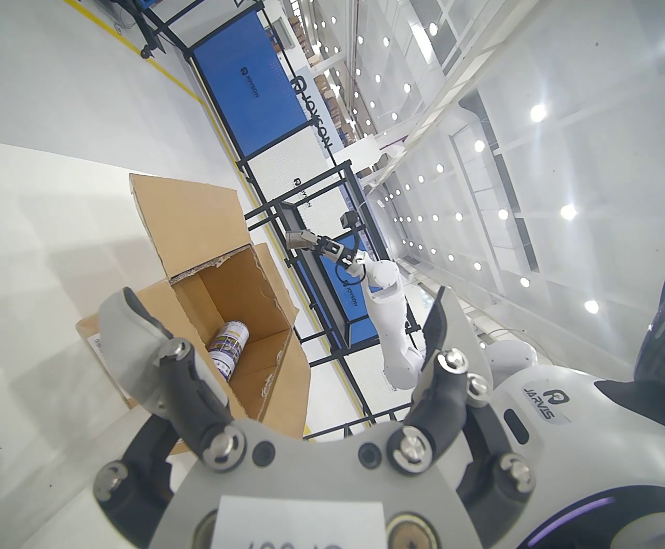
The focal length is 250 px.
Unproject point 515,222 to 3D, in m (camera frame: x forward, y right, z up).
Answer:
(4.534, 3.728, 1.075)

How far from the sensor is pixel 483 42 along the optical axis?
317.0cm

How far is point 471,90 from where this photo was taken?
4111 millimetres

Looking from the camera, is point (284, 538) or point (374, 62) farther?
point (374, 62)

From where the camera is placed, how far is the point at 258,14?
2771mm

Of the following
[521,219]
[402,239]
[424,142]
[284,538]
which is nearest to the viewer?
[284,538]

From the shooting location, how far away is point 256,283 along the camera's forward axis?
59.2 cm

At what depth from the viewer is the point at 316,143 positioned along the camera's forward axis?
296.4 centimetres

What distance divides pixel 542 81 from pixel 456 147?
1.632 metres

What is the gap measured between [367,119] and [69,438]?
21.638 feet

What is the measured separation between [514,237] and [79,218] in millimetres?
5983

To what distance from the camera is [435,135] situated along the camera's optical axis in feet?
16.679

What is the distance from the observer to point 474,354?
3.32 inches

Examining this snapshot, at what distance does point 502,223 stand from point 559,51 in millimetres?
2716

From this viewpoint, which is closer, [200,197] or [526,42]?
[200,197]

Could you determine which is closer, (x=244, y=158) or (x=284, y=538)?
(x=284, y=538)

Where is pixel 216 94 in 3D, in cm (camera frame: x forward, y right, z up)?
(296.1, -125.1, 227.6)

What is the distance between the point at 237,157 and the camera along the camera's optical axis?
10.224ft

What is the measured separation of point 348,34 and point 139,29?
13.376ft

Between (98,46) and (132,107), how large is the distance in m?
0.462

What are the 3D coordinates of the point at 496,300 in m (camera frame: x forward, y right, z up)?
(5.544, 4.096, -0.490)

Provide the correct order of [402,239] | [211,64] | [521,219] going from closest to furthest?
[211,64], [521,219], [402,239]

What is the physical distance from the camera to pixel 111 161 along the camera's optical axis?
129.3cm
